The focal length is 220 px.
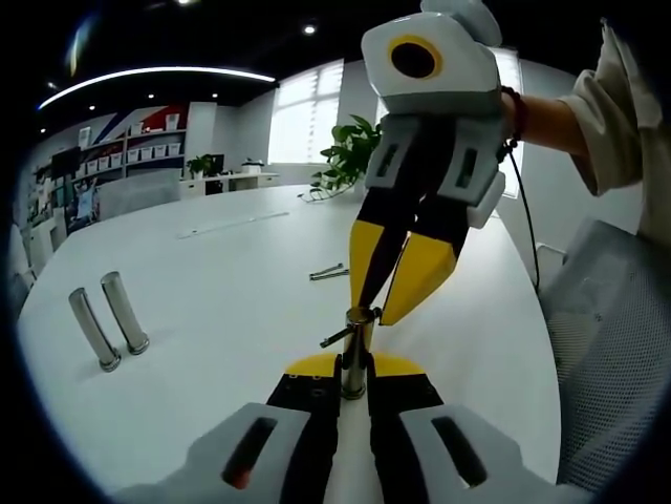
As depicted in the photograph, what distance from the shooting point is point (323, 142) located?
9.842 feet

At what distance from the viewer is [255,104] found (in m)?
3.739

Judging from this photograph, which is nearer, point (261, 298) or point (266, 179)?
point (261, 298)

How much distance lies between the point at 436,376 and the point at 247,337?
5.79 inches

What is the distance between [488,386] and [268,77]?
4604mm

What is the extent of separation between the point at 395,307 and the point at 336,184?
72.6 centimetres

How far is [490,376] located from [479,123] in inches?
6.92

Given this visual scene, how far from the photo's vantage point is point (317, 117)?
9.652ft

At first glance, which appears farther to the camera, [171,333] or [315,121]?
[315,121]

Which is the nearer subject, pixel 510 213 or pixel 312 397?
pixel 312 397

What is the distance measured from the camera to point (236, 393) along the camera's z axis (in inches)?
4.19

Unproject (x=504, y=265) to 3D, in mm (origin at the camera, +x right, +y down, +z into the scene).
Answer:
(302, 18, 359)

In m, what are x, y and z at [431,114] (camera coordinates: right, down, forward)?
(0.050, -0.087, 0.110)

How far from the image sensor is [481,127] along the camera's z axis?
0.299 ft

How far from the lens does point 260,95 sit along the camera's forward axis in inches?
140.98

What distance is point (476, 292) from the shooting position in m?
0.255

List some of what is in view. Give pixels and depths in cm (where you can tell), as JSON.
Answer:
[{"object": "short metal pin", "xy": [356, 347], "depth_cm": 9.5}, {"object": "thin cotter pin", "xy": [336, 337]}]

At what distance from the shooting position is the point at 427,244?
10.3 centimetres
